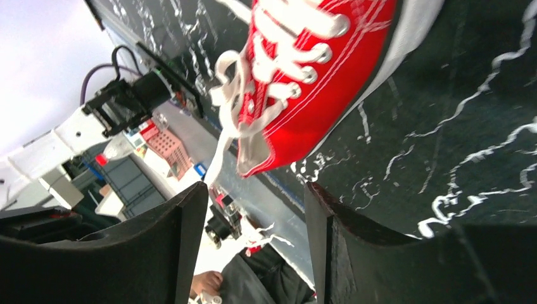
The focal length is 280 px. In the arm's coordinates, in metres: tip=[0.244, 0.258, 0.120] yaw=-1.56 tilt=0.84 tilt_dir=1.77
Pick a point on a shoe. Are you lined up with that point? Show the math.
Shoe: at (328, 47)
Going straight down, the gripper lands at: (331, 123)
Error right in the image ≈ -0.009 m
Error up in the image ≈ 0.054 m
Image right, in the arm's axes = (cos(yaw), sin(yaw)) = (cos(-1.56), sin(-1.56)) = (0.011, -1.000)
Image up, in the arm's axes = (-sin(yaw), cos(yaw)) = (1.000, 0.011)
Move = error right · image right + error up · image up = -0.009 · (0.011, -1.000) + 0.054 · (1.000, 0.011) = (0.054, 0.010) m
Goal = tip + move = (0.244, 0.258) + (0.054, 0.010) = (0.298, 0.268) m
Length of the move = √(0.054² + 0.010²) = 0.055 m
Lined up (within 0.02 m)? 0.055 ≥ 0.02, so no
